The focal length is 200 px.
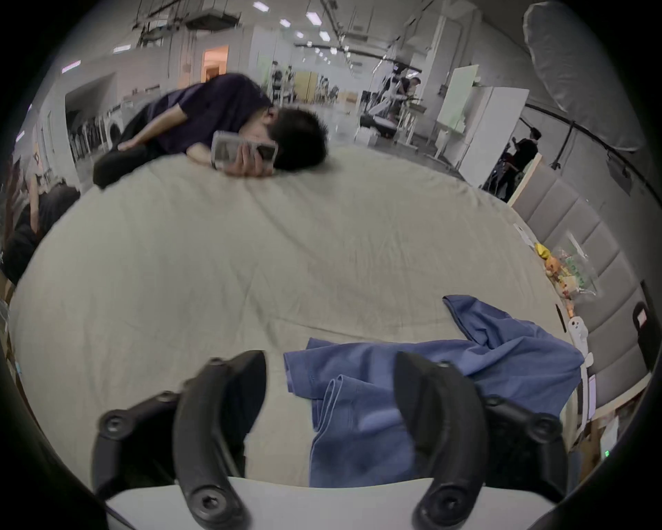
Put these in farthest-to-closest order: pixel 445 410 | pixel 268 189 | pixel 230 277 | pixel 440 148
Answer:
pixel 440 148 → pixel 268 189 → pixel 230 277 → pixel 445 410

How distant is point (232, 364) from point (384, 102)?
13.421 feet

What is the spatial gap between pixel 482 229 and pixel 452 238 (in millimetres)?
194

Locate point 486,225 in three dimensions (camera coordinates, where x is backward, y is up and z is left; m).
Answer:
(-0.495, 0.129, -0.499)

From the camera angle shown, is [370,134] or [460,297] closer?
[460,297]

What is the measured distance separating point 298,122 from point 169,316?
48.9cm

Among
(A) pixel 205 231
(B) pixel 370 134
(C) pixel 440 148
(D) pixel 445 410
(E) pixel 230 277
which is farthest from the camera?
(C) pixel 440 148

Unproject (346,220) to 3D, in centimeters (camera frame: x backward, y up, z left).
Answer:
(-34.2, 8.0, -2.7)

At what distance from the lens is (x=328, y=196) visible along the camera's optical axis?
0.39 meters

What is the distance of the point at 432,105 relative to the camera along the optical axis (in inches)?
135.09

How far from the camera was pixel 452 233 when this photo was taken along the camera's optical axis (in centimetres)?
40.0

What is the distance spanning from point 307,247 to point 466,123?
4.03 meters

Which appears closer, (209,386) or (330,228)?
(209,386)

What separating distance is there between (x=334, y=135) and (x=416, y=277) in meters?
3.17

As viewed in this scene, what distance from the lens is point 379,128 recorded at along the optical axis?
2.97 metres

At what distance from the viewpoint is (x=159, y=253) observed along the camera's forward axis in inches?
8.80

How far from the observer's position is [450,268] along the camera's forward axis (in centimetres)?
31.6

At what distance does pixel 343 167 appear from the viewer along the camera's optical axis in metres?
0.51

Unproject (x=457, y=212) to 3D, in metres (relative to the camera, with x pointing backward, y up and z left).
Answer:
(-0.484, 0.154, -0.366)

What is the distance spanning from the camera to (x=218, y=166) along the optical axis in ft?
1.30

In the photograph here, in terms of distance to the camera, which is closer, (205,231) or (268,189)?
(205,231)

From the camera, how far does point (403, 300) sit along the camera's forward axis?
0.832 ft

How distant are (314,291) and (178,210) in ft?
0.99
